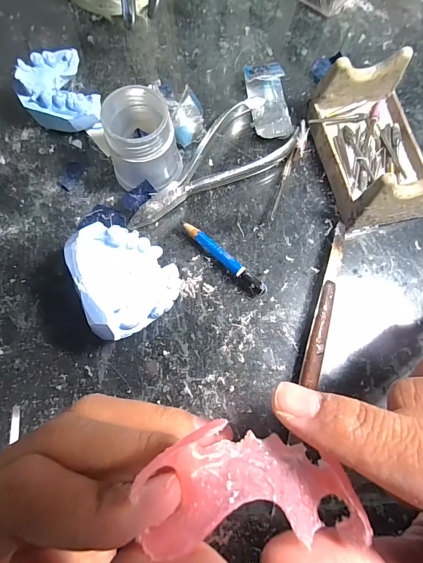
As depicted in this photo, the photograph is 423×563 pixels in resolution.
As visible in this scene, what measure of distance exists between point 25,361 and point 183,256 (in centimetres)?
11.2

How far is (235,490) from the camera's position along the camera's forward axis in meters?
0.08

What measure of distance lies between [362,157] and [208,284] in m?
0.13

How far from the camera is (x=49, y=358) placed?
19.8 cm

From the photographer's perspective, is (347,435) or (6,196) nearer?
(347,435)

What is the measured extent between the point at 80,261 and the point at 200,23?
0.22m

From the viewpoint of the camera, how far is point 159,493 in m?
0.08

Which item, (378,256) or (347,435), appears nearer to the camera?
(347,435)

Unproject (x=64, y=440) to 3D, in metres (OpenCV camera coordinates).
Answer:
(-0.040, 0.043, 0.091)

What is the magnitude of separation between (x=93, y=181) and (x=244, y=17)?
18.0cm

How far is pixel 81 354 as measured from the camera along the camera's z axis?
19.7cm

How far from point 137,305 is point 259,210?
10.4 cm

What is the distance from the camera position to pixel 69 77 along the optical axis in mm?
235

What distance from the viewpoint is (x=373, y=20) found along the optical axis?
0.871ft

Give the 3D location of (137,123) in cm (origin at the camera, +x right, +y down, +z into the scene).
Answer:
(-4.6, -9.9, 21.0)

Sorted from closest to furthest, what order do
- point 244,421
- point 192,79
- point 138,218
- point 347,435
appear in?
point 347,435 < point 244,421 < point 138,218 < point 192,79

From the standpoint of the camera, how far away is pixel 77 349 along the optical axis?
198 millimetres

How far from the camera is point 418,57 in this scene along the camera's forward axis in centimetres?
25.9

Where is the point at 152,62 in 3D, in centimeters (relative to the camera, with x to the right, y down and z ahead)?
(-4.4, -16.3, 25.2)

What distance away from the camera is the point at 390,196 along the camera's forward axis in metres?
0.19

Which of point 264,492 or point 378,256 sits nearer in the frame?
point 264,492

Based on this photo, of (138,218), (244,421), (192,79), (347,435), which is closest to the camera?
(347,435)

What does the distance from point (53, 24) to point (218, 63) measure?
0.13m
